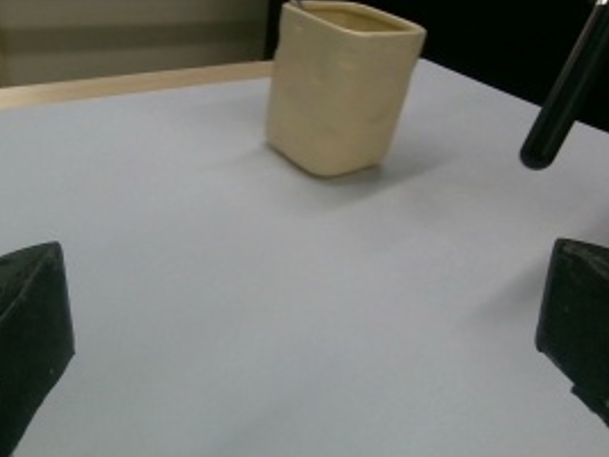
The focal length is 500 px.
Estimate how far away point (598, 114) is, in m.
0.87
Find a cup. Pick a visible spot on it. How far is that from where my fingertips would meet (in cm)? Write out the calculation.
Where the fingertips would meet: at (297, 260), depth ≈ 11.4 cm
Cup: at (348, 46), depth ≈ 30.9 cm
Forward = object depth - fingertip depth = 30.9 - 11.4 = 19.5 cm
Right of the fingertips ≈ 4.9 cm
Down from the fingertips ≈ -12.1 cm
Distance = √(forward² + right² + down²) = √(19.5² + 4.9² + (-12.1)²) = 23.5 cm
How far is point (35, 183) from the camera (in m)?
0.32
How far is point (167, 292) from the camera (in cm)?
25.3
